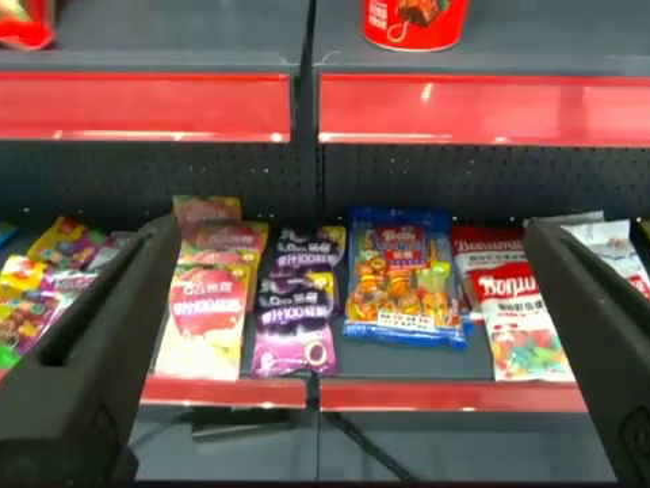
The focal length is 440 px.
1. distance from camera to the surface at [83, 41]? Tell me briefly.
The camera is 29.7cm from the surface at [83, 41].
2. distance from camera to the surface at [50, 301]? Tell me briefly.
The camera is 62.9cm from the surface at [50, 301].
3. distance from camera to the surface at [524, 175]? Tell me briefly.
The camera is 68.3cm from the surface at [524, 175].
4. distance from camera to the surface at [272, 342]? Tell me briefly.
The camera is 57.9cm from the surface at [272, 342].
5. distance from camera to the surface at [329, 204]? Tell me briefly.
The camera is 72.0cm from the surface at [329, 204].
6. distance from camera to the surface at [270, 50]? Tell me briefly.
The camera is 27.9cm from the surface at [270, 50].
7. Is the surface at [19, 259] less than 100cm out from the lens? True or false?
True
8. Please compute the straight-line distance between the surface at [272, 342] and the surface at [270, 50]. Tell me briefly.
Around 39.2cm, point to point.
